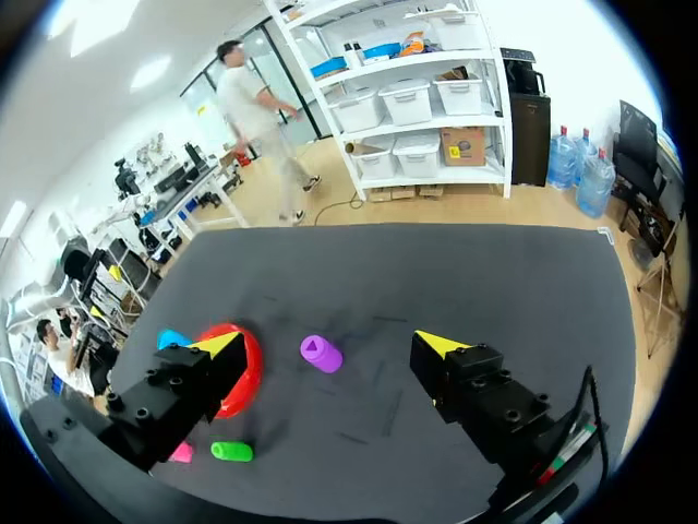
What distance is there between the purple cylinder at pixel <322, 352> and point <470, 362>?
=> 19.7 cm
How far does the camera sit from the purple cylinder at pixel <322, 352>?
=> 23.7 cm
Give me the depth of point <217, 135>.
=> 425.5 cm
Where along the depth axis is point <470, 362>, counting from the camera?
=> 6.3 cm
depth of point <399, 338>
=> 26.6 cm
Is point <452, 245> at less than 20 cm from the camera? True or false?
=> false
